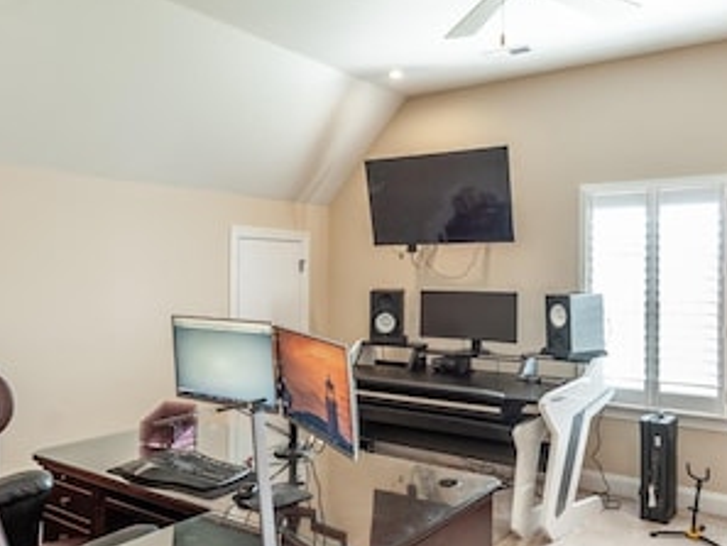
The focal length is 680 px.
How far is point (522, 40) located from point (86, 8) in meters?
2.49

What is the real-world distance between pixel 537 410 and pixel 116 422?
274 centimetres

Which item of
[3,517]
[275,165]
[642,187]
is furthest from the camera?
[275,165]

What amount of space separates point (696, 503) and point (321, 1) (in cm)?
356

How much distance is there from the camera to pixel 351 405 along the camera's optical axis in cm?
181

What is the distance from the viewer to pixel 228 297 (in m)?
5.25

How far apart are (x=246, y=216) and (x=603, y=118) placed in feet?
9.16

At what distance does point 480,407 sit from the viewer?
4147 millimetres

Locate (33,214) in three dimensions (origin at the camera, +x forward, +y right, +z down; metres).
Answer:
(4.15, -1.94, -0.35)

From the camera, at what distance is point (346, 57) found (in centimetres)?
461

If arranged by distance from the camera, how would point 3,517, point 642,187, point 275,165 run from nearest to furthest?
point 3,517
point 642,187
point 275,165

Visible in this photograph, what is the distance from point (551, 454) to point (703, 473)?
126 cm

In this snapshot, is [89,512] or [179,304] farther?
[179,304]

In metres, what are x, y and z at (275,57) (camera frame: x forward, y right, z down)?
(4.46, -0.56, -1.40)

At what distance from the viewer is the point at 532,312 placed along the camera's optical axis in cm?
488

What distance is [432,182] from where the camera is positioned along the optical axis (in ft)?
16.6

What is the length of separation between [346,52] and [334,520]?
3308 millimetres

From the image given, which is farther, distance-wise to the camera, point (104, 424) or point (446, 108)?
point (446, 108)

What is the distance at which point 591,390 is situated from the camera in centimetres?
386

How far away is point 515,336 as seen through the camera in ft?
15.3

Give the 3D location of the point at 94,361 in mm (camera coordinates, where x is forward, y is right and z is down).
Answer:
(4449, -1697, 562)

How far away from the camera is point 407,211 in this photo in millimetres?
5198
